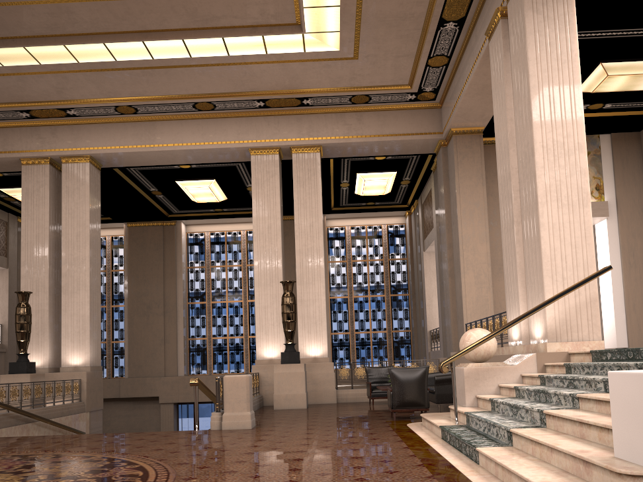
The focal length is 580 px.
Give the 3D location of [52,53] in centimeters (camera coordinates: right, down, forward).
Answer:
(-537, -371, 1221)

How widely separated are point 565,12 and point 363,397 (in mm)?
8779

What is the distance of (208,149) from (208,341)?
28.9 ft

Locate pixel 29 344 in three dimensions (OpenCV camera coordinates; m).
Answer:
(-7.14, 2.52, 14.08)

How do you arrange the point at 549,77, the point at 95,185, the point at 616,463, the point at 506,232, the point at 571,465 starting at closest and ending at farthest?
the point at 616,463, the point at 571,465, the point at 549,77, the point at 506,232, the point at 95,185

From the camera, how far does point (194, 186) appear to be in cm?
1768

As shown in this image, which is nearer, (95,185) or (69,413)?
(69,413)

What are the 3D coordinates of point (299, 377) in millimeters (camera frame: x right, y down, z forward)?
(-474, 2911, 12179)

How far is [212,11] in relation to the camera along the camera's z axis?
11.3 m

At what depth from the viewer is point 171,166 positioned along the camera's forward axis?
16.5 metres

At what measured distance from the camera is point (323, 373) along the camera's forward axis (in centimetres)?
1347

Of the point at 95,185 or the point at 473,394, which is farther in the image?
the point at 95,185

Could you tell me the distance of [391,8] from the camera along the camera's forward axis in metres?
11.2

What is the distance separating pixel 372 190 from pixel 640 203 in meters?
7.48

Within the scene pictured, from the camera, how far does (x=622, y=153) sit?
48.2ft

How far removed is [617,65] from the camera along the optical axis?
11.7 m

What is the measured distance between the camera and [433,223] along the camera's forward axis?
56.2ft

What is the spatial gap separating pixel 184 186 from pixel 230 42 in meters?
6.48

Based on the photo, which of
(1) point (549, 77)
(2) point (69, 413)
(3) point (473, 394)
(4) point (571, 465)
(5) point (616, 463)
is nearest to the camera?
(5) point (616, 463)

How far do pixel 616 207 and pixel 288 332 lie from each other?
8.63m

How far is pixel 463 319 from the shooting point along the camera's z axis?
43.6 feet

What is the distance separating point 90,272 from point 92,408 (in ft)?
11.0

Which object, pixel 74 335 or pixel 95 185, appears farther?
pixel 95 185
